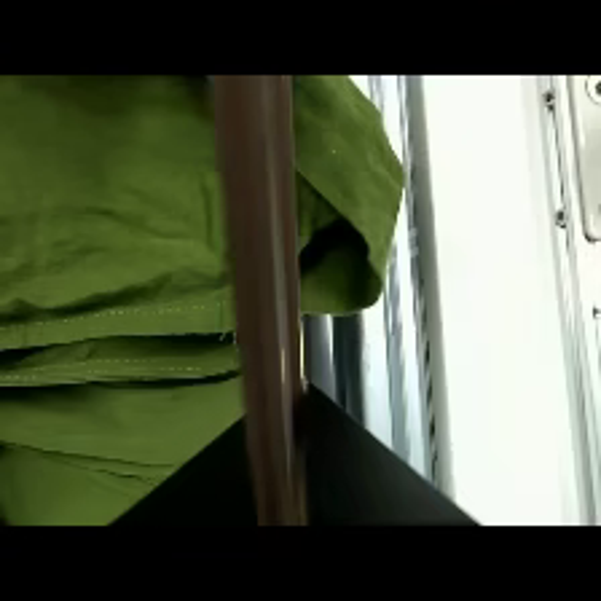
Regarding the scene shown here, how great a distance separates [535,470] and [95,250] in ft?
0.820

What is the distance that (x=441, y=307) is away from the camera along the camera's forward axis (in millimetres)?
334

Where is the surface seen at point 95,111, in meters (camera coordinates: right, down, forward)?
(-0.067, -0.072, 0.232)

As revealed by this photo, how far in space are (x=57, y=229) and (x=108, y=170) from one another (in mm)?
28

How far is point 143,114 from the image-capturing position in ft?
0.775

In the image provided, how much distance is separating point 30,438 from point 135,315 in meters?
0.061

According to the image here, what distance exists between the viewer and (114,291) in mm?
219

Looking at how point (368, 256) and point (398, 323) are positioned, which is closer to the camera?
point (368, 256)

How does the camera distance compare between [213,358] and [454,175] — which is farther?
[454,175]

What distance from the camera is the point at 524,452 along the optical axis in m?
0.335

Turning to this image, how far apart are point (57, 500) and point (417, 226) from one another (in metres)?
0.214

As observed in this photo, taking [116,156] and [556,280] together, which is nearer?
[116,156]

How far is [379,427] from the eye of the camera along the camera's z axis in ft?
1.058

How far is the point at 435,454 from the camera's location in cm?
32.7

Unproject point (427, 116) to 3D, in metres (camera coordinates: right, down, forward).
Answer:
(0.078, -0.103, 0.340)

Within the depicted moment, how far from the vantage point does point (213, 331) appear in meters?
0.221

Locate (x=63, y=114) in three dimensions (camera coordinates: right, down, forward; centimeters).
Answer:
(-7.7, -7.0, 22.9)

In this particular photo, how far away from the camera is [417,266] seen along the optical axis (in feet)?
1.094

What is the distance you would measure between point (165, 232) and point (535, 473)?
23.3 centimetres

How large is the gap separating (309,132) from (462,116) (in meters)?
0.154

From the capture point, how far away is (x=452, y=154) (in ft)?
1.120
